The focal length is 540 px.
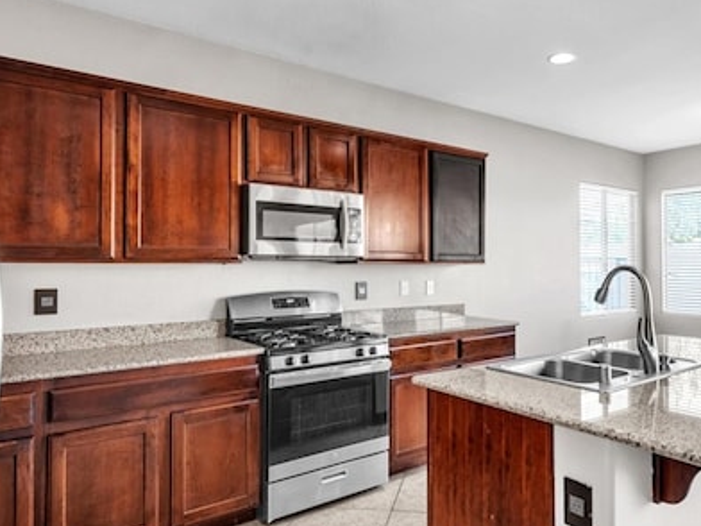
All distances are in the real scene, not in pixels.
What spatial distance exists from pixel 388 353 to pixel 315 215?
3.17 feet

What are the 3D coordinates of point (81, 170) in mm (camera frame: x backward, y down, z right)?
(-2789, -443, -1258)

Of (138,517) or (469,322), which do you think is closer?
(138,517)

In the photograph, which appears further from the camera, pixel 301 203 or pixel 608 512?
pixel 301 203

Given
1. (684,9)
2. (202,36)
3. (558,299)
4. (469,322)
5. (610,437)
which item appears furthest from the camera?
(558,299)

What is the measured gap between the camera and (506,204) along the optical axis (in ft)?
16.0

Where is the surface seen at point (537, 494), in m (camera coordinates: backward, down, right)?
(-1.62, 0.71, 0.57)

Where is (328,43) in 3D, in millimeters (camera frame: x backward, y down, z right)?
(-3312, -1330, -123)

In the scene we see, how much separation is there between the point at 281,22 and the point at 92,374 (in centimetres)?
201

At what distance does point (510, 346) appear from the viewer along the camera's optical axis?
4.03 metres

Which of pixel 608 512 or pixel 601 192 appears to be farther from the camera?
pixel 601 192

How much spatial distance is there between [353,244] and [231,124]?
1.03 meters

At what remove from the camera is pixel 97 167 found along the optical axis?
2.82 meters

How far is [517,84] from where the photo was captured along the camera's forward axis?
3.90m

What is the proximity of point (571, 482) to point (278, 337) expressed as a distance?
2044mm

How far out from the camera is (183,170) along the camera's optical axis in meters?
3.05

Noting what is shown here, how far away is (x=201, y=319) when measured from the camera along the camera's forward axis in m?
3.38

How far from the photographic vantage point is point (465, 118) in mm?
4596

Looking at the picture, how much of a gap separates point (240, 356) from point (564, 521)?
1803mm

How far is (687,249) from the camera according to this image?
19.0 feet

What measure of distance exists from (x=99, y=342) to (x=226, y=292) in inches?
28.2

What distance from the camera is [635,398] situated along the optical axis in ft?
5.28

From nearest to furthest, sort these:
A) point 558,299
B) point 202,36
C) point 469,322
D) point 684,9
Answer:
point 684,9 < point 202,36 < point 469,322 < point 558,299
